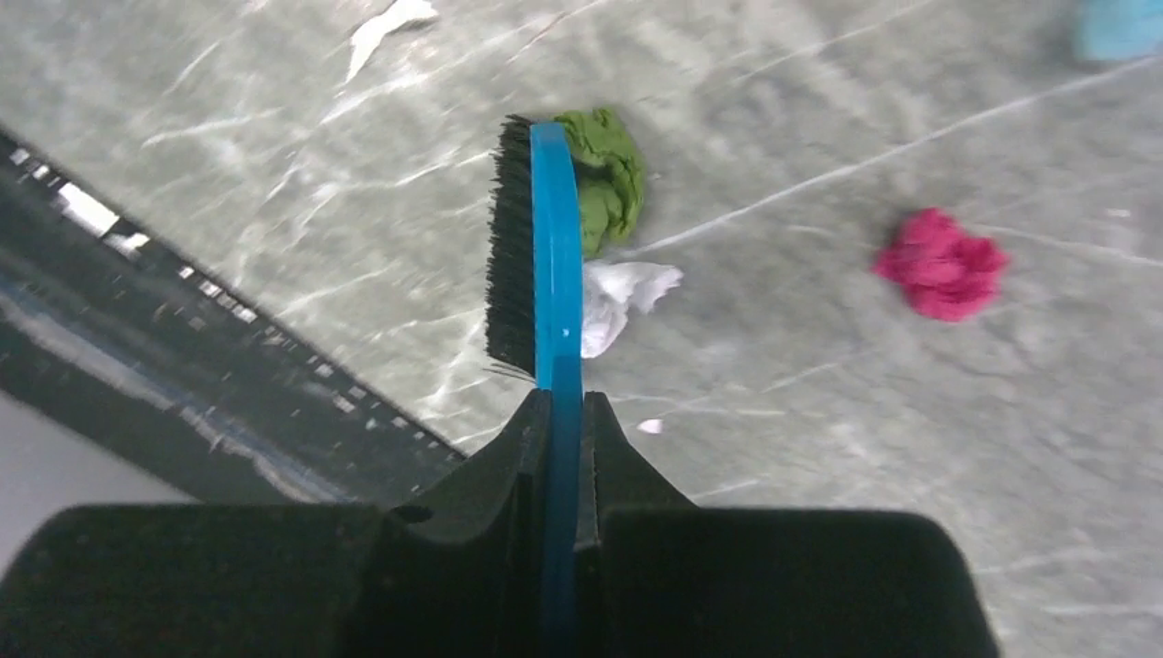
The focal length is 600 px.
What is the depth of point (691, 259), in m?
0.21
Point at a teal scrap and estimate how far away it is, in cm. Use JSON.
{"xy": [1118, 28], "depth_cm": 16.7}
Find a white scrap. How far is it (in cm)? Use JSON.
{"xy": [620, 294], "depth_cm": 22.0}
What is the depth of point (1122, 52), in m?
0.17
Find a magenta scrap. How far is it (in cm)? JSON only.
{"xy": [944, 263], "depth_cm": 19.8}
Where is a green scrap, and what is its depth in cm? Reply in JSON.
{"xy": [602, 172], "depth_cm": 18.4}
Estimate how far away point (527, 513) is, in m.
0.08
